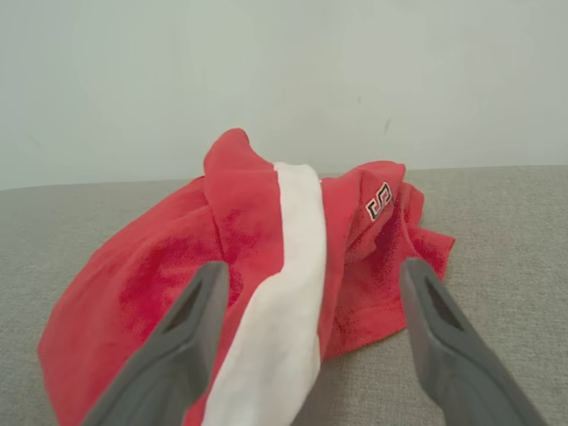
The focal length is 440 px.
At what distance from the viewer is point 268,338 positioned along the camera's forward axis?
13.8cm

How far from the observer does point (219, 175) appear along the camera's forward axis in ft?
0.646

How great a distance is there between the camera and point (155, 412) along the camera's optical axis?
0.229 feet

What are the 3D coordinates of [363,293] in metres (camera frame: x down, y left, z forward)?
(0.042, -0.042, 0.220)

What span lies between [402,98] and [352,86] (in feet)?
0.211

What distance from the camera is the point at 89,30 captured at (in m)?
0.637

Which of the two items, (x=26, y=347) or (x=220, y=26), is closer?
(x=26, y=347)

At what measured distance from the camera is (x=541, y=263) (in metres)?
0.235

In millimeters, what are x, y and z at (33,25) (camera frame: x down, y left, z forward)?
(-262, 349, 661)

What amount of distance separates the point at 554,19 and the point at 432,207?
0.969ft

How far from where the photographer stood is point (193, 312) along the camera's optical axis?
0.301 ft

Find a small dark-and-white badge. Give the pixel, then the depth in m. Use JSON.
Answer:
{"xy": [379, 200], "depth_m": 0.207}

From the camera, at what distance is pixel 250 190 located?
18.4 cm

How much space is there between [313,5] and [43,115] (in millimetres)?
464

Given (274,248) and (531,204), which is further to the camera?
(531,204)

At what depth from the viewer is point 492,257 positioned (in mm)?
248

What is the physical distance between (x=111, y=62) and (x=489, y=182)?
0.537 m

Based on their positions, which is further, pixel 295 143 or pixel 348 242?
pixel 295 143
